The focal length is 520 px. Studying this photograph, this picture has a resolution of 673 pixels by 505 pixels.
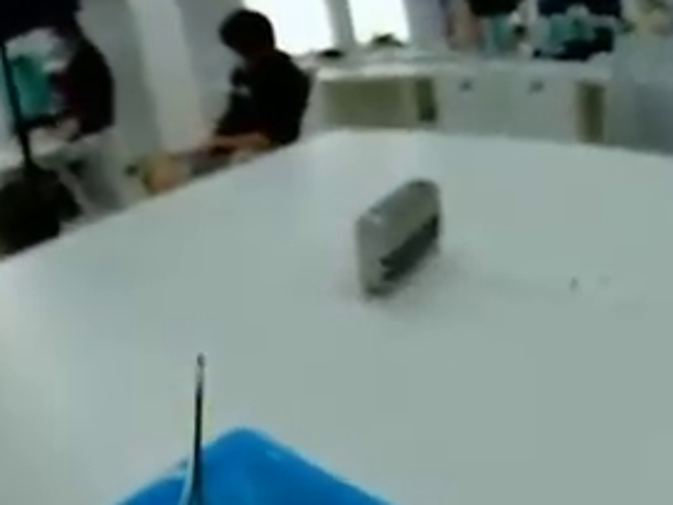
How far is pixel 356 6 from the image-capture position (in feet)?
18.484

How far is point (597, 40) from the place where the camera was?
4.208 m

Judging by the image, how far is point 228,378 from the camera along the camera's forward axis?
1.138 feet

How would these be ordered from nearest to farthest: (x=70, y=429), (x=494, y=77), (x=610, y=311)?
(x=70, y=429), (x=610, y=311), (x=494, y=77)

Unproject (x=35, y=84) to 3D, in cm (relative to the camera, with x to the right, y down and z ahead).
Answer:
(-98.4, -59.8, 149.9)

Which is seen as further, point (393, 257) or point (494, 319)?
point (393, 257)

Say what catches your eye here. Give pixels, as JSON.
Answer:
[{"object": "tweezers", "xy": [195, 442]}]

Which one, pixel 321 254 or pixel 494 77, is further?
pixel 494 77

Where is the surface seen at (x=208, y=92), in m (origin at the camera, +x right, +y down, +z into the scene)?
(-0.879, -1.169, 3.576)

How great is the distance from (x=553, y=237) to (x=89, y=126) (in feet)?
6.907

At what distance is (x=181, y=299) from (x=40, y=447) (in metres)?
0.209

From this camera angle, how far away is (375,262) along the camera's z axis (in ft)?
1.398

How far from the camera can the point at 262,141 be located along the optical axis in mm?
1975

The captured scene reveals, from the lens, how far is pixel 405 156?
87.6 cm

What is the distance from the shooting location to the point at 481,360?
341mm

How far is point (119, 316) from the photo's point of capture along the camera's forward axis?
1.456ft

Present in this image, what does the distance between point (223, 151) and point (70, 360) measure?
1706 millimetres

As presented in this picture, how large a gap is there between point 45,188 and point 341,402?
1.808 m
